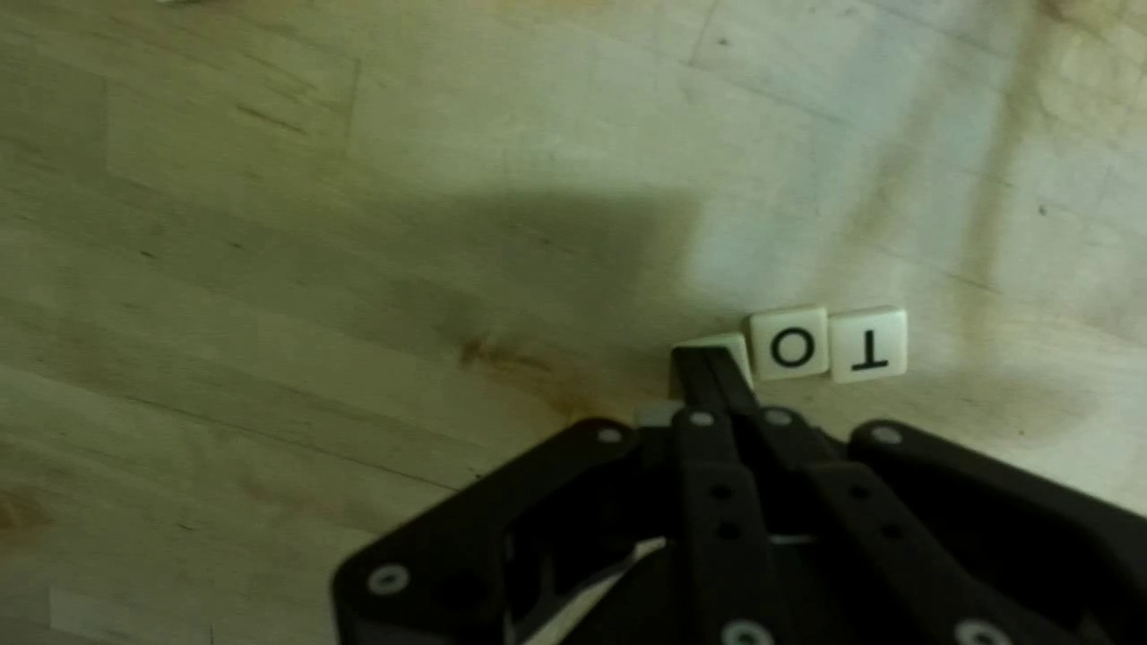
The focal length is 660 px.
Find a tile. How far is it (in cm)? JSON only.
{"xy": [870, 330], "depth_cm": 16.7}
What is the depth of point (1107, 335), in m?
0.165
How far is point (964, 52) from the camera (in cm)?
13.8
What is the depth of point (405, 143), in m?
0.154
